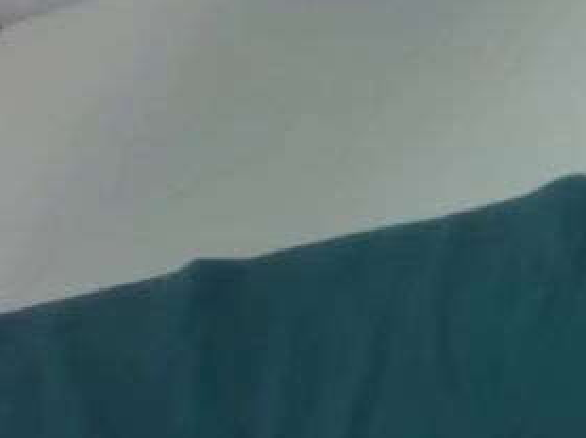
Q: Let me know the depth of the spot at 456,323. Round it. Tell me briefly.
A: About 19 inches from the camera.
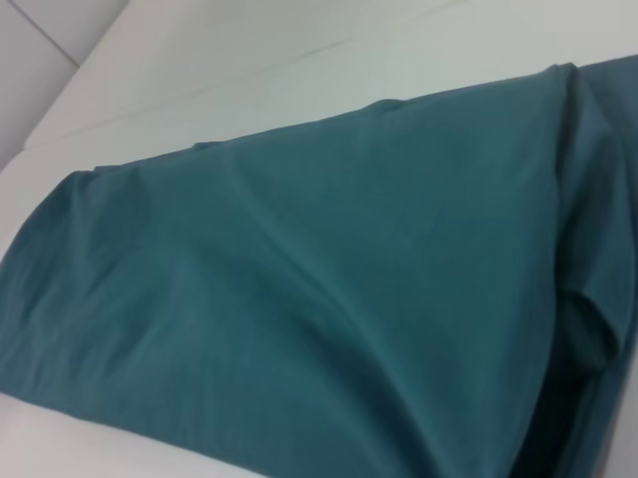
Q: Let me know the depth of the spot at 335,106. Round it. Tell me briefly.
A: About 17 inches from the camera.
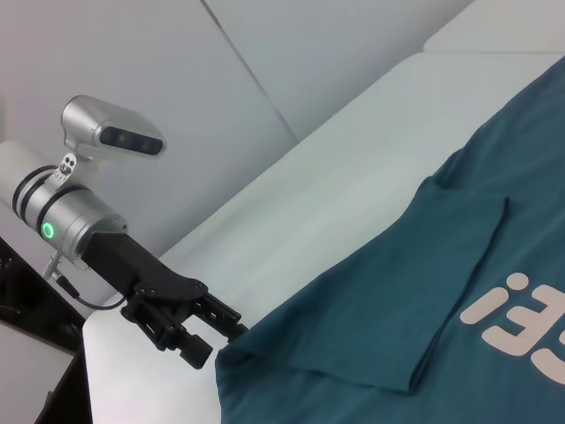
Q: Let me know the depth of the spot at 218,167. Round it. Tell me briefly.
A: About 36 inches from the camera.
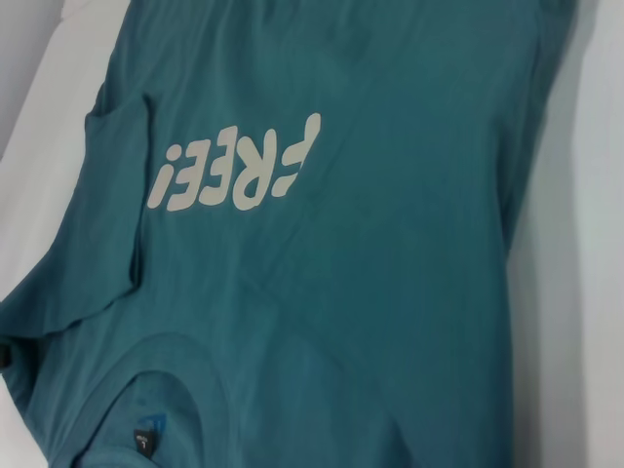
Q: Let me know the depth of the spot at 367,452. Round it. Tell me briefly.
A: About 9 inches from the camera.
